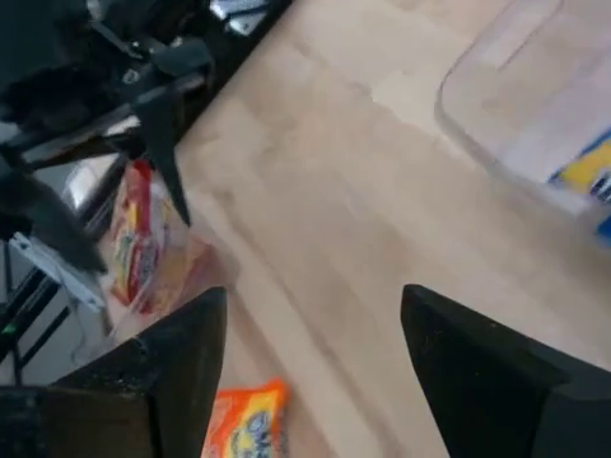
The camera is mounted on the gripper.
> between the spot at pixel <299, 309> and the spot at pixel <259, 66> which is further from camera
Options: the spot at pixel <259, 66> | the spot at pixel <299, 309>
the spot at pixel <259, 66>
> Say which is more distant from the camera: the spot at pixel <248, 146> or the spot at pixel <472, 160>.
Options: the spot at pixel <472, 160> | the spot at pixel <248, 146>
the spot at pixel <248, 146>
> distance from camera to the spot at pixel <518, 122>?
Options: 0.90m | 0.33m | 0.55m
0.33m
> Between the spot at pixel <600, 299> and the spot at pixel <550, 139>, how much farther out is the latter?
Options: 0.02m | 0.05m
0.05m
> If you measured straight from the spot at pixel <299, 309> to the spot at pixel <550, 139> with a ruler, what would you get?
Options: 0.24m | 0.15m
0.24m
